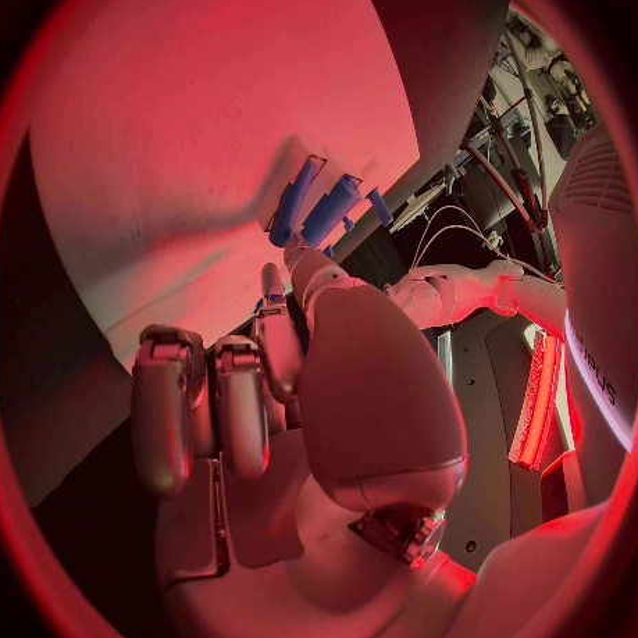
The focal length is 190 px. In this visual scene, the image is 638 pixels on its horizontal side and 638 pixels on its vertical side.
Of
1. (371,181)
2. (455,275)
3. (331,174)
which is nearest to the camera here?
(331,174)

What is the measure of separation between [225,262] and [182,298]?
44 millimetres

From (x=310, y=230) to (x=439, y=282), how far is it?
0.346m

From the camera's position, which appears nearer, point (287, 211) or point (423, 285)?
point (287, 211)

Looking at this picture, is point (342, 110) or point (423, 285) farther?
point (423, 285)

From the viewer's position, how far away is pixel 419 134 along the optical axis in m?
0.171

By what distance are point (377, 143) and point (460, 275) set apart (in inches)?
13.43

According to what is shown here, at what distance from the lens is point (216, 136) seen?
55 millimetres

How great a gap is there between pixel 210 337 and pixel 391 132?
31.9 cm

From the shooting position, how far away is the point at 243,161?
3.00 inches

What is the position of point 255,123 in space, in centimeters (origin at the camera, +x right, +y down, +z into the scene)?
(-2.8, -6.9, 6.2)

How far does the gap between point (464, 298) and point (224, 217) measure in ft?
1.548

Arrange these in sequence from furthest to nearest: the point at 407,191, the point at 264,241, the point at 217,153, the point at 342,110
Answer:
the point at 407,191
the point at 264,241
the point at 342,110
the point at 217,153

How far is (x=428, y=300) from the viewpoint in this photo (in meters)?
0.350

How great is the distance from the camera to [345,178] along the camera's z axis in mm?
119

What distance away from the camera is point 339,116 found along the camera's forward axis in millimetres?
88

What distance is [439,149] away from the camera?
0.280 m

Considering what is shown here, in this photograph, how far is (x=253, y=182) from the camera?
0.307 ft

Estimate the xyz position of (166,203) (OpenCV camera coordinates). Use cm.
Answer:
(-6.7, -4.1, 6.0)

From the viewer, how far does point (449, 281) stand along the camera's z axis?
35.1cm

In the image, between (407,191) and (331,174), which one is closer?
(331,174)

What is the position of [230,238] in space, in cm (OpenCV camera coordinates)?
(-6.4, -4.7, 12.1)
